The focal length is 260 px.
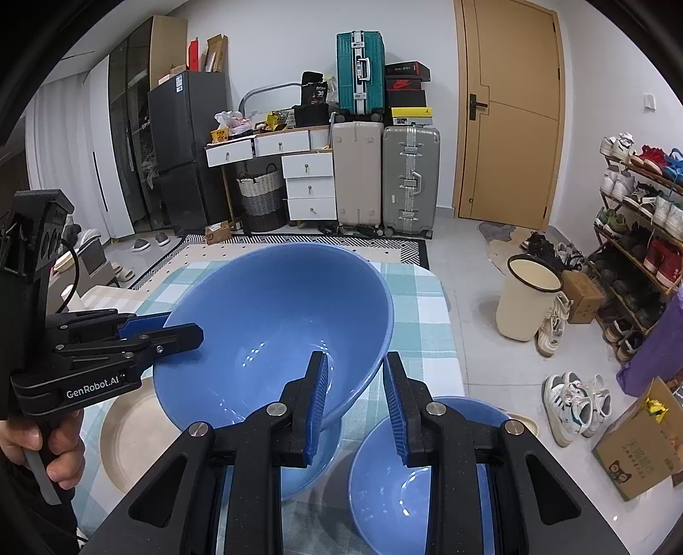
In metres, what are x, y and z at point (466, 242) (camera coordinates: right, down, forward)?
(0.848, -0.387, 1.799)

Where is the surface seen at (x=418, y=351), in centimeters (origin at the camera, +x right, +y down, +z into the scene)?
(10.7, 9.4, 41.0)

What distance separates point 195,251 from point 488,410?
2.23 metres

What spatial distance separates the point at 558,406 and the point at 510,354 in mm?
346

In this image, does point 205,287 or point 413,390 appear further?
point 205,287

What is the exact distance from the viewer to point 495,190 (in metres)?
2.03

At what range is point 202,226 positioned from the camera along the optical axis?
82.82 inches

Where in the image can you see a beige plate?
(128, 436)

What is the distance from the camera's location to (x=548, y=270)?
36.63 inches

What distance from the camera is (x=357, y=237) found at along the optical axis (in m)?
1.87

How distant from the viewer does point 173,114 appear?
4.686 ft

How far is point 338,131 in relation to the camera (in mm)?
1490

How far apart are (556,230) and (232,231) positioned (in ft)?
10.13

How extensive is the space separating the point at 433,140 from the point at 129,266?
2.81 meters

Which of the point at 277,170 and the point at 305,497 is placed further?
the point at 277,170

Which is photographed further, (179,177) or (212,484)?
(179,177)

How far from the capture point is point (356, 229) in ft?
6.27

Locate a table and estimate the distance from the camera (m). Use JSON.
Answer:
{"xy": [427, 316], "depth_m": 0.476}

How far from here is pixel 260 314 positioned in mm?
225
